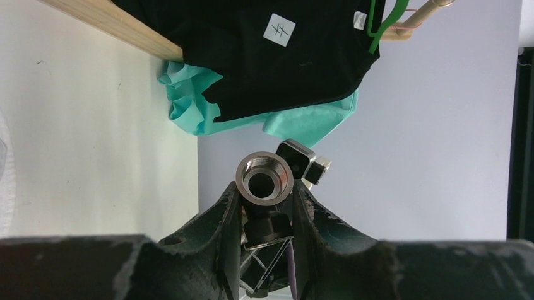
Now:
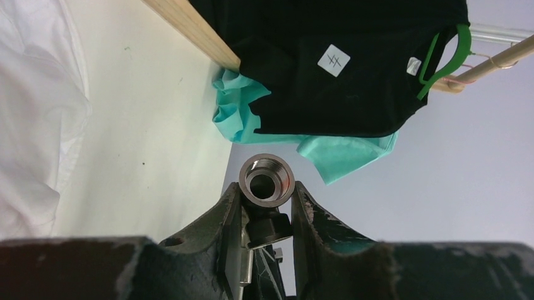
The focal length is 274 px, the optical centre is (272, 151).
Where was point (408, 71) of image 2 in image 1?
[356, 26]
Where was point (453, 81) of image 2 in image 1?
[401, 28]
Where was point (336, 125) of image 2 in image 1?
[295, 96]
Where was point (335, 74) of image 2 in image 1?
[284, 44]
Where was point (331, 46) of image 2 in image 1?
[273, 15]
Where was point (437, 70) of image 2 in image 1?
[383, 20]
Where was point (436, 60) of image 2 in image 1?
[380, 10]
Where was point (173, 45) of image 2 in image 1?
[100, 47]
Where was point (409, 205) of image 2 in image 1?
[382, 158]
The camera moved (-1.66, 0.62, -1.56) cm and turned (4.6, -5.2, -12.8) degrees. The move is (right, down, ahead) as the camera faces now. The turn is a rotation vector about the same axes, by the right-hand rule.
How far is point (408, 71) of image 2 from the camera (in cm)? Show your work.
Same point in image 1: (356, 26)
Lens distortion: small
Corrected for the turn = (356, 26) rotated by (-4.6, 5.2, 12.8) degrees = (405, 72)
Parallax in x = 405 - 408 = -3 px, too small to triangulate
Depth by eye ≈ 54.0 cm
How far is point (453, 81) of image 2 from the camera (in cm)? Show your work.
Same point in image 1: (401, 28)
Lens distortion: small
Corrected for the turn = (401, 28) rotated by (-4.6, 5.2, 12.8) degrees = (451, 82)
Parallax in x = 451 - 453 = -2 px, too small to triangulate
Depth by eye ≈ 65.5 cm
